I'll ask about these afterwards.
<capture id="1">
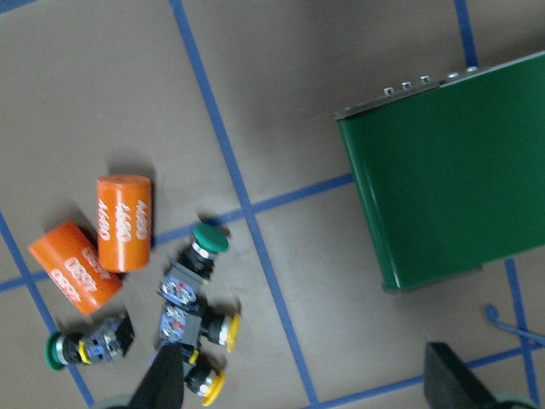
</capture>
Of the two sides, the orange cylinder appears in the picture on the left.
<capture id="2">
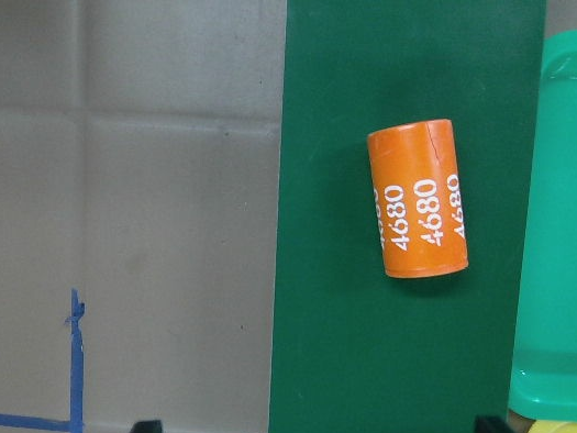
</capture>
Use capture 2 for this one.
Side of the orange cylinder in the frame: right.
